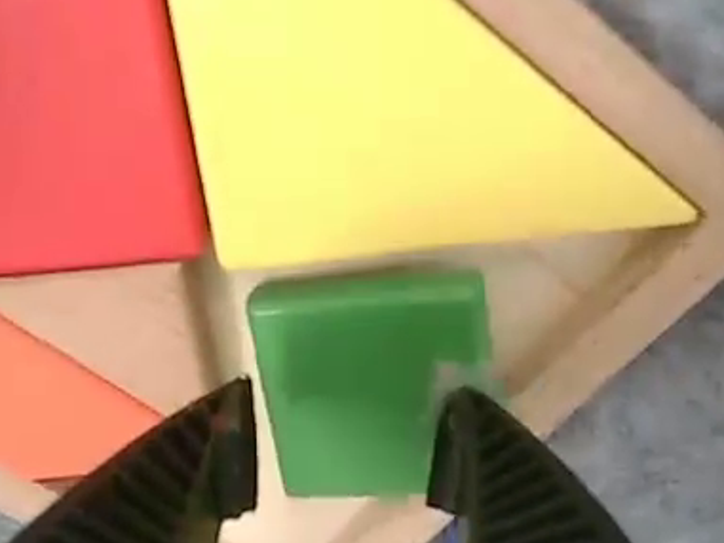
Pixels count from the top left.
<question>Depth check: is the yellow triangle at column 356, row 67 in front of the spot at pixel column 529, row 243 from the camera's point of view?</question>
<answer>yes</answer>
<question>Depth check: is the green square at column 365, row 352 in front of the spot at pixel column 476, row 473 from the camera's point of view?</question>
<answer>no</answer>
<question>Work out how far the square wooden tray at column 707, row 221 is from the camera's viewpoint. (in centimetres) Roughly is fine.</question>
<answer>I'd say 13 centimetres.</answer>
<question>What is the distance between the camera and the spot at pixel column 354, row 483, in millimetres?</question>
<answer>146 millimetres.</answer>
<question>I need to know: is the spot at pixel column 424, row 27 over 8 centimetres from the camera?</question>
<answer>yes</answer>
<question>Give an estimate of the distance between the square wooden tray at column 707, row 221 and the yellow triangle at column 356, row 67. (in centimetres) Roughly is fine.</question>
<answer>About 6 centimetres apart.</answer>
